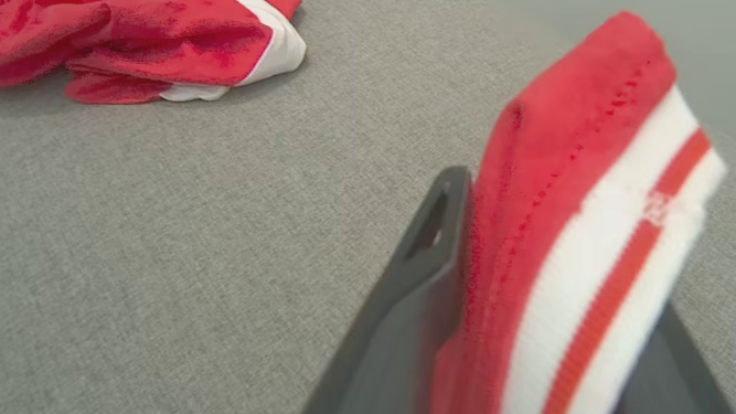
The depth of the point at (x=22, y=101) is 14in.
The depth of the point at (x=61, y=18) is 11in.
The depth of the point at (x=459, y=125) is 11in.
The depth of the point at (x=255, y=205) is 11in.
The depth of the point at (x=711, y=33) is 20in.
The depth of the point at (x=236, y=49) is 12in.
